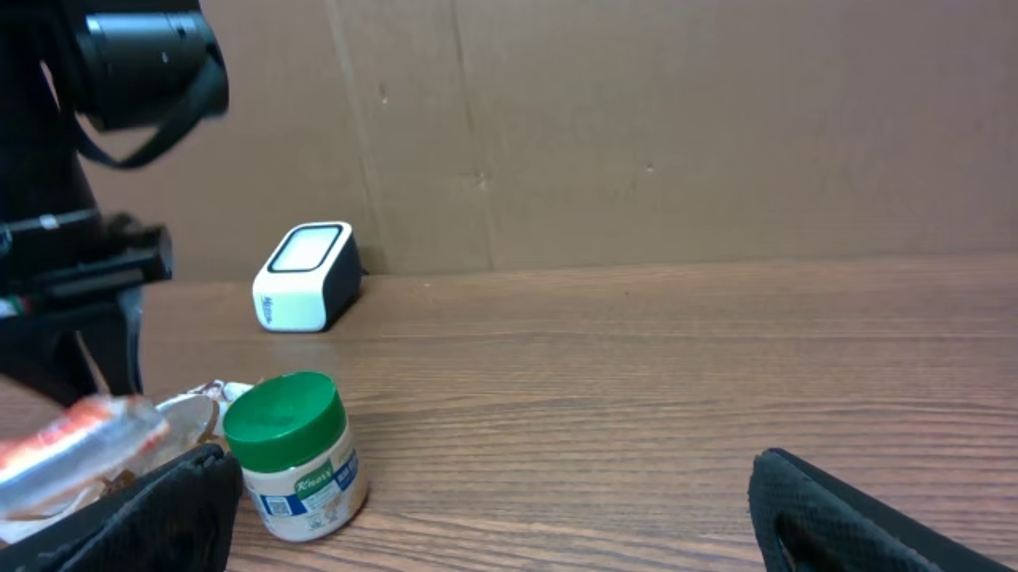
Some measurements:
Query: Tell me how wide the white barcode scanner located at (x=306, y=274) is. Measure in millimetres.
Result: 118
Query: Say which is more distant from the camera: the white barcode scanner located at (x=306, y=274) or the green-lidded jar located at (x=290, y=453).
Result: white barcode scanner
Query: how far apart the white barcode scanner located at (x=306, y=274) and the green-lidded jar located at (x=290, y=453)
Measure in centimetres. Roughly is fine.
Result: 32
